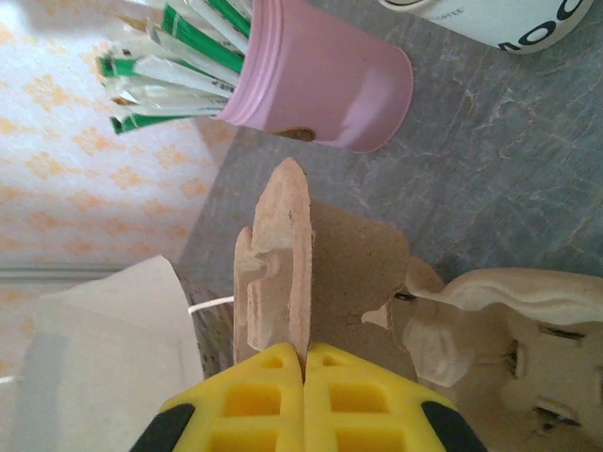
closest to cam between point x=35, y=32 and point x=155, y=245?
Point x=35, y=32
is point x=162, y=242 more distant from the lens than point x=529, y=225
Yep
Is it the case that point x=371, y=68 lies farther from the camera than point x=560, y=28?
Yep
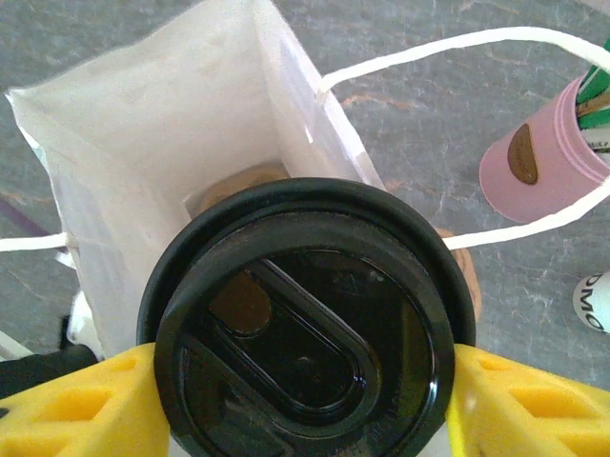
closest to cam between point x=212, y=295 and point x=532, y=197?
Point x=212, y=295
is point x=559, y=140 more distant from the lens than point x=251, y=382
Yep
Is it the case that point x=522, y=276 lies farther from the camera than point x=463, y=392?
Yep
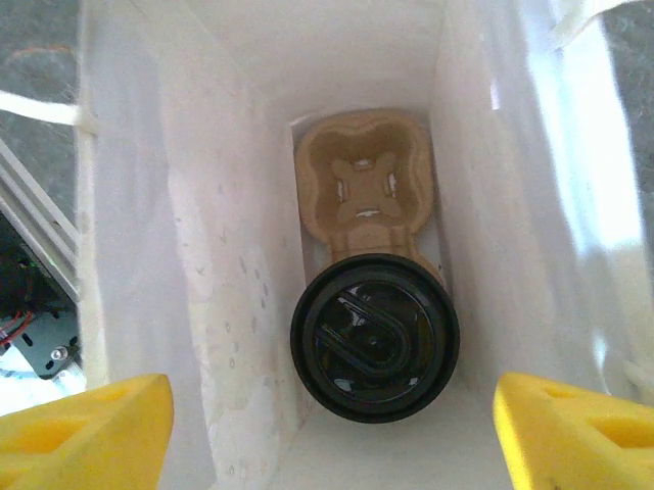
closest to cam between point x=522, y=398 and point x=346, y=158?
Point x=522, y=398
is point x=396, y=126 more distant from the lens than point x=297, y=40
Yep
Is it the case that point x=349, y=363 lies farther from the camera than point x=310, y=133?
Nope
